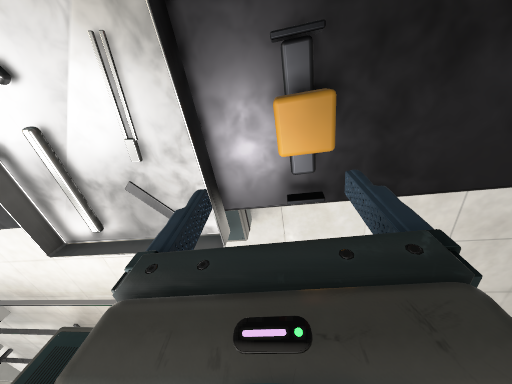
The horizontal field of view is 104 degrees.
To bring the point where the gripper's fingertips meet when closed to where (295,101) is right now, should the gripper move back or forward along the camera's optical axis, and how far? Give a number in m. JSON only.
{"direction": "forward", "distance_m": 0.103}

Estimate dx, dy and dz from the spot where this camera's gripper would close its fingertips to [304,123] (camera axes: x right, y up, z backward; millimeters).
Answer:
(53, 95, -116)

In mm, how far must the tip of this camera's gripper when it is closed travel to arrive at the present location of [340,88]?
281

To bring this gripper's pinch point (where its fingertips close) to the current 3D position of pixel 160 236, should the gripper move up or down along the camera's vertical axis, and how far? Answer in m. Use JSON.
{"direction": "down", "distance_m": 0.027}

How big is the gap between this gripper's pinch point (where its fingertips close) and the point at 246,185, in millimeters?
289

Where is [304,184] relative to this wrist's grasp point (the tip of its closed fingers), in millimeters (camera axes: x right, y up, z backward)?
(91, 15, -271)

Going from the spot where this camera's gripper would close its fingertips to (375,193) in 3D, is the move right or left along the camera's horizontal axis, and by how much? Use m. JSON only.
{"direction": "right", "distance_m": 0.055}

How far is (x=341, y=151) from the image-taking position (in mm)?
391

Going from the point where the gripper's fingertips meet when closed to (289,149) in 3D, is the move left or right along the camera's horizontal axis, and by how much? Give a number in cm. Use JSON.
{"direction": "right", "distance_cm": 3.5}

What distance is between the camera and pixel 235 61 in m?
0.34

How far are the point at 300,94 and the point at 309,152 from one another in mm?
81

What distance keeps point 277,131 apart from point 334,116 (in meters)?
0.08

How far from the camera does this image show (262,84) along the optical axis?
0.35m

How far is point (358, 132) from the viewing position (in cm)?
37.1

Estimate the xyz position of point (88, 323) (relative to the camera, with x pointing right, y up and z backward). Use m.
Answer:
(-2.252, -1.768, -2.668)

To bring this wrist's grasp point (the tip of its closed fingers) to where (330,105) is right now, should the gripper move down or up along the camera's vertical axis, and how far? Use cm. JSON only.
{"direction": "up", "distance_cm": 11.4}

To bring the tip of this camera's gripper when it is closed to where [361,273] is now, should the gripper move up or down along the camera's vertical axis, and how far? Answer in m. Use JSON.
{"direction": "down", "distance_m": 0.025}

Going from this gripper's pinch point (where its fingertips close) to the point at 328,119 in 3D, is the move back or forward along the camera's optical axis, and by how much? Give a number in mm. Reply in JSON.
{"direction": "forward", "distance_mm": 110}

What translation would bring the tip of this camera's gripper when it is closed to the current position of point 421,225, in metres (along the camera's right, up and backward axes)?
(0.059, -0.016, 0.075)

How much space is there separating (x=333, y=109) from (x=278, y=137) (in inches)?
3.22
